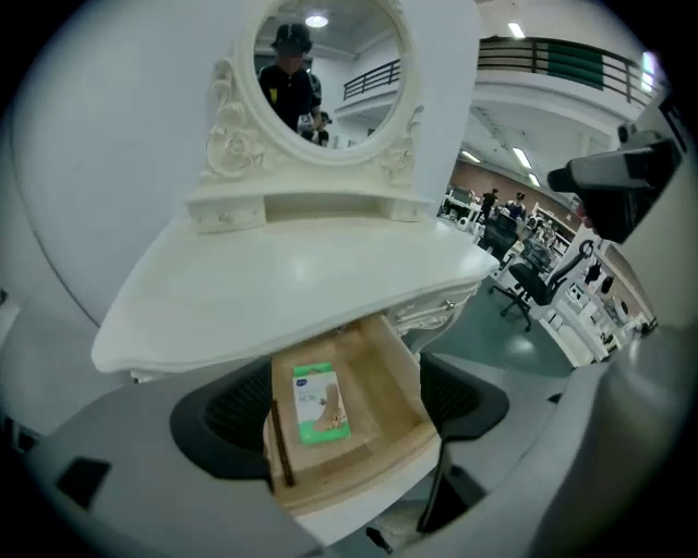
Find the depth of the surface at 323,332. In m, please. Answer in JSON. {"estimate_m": 0.230}
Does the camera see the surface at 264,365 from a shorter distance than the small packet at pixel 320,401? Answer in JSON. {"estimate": true}
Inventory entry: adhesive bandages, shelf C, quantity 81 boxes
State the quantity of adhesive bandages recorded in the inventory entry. The recorded quantity is 81 boxes.
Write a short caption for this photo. A gripper reaches toward a packet lying in the open drawer of an ornate dressing table.
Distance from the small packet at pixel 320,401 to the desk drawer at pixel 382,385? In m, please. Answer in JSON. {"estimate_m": 0.118}
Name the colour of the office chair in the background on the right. The office chair is black.
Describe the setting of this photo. It is a large indoor workspace with office chairs, cluttered shelves and an upper level with a railing.
